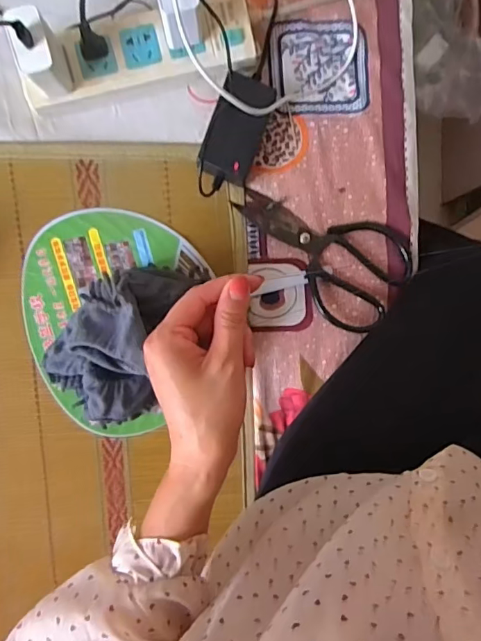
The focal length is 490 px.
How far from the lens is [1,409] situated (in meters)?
0.502

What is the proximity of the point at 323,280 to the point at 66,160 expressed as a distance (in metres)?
0.283

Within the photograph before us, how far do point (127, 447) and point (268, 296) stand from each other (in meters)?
0.223

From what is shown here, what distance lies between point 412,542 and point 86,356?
0.314 meters

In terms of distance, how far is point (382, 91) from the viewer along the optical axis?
1.705 ft

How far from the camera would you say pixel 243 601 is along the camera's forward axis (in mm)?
260

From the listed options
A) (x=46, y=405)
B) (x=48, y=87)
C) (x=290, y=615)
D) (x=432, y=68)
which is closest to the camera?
(x=290, y=615)

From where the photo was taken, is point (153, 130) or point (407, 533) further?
point (153, 130)

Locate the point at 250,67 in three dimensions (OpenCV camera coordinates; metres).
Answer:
(0.010, -0.237, 0.492)

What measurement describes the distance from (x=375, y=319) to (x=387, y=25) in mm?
295

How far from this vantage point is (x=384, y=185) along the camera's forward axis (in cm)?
52.1

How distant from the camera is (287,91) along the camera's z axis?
51.2 cm

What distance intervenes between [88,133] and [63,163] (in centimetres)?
3.9

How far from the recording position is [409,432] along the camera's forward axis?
1.606 ft

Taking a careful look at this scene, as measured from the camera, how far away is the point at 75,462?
21.53 inches

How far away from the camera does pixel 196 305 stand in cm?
30.1

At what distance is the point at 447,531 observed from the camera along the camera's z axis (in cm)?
28.0

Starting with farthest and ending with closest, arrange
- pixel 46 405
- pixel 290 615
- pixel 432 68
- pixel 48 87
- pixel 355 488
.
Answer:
pixel 432 68
pixel 46 405
pixel 48 87
pixel 355 488
pixel 290 615

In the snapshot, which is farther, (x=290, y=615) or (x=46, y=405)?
(x=46, y=405)

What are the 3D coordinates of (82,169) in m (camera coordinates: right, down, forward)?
(-0.156, -0.147, 0.506)

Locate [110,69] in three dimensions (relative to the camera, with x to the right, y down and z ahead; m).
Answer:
(-0.119, -0.229, 0.482)

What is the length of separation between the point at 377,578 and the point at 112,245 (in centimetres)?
40.0

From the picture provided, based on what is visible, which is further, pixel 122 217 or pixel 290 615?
pixel 122 217
